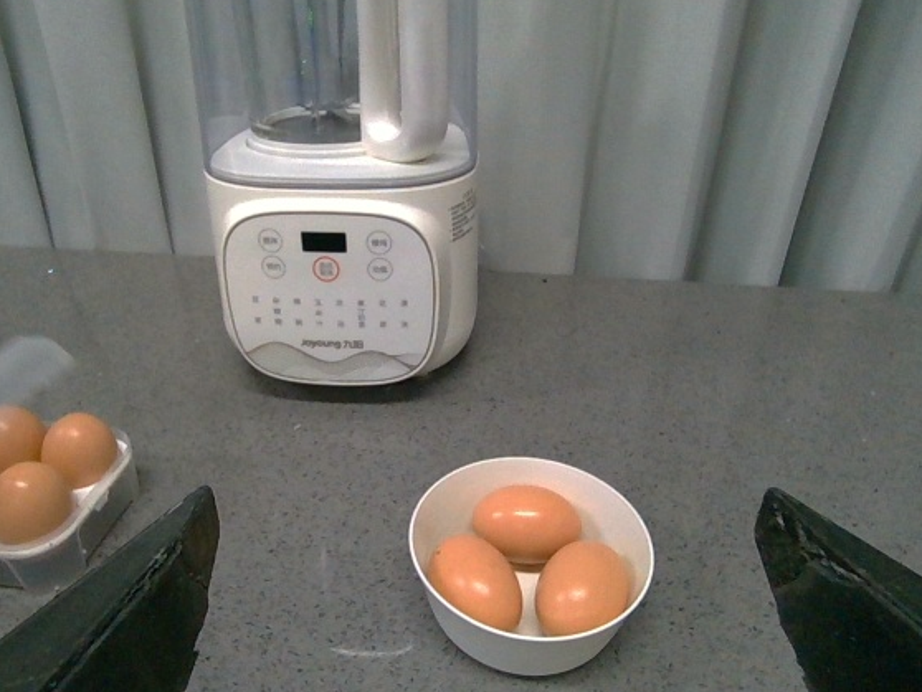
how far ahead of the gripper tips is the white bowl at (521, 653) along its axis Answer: Approximately 0.111 m.
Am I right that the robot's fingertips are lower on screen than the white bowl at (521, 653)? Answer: No.
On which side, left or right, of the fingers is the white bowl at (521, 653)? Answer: Right.
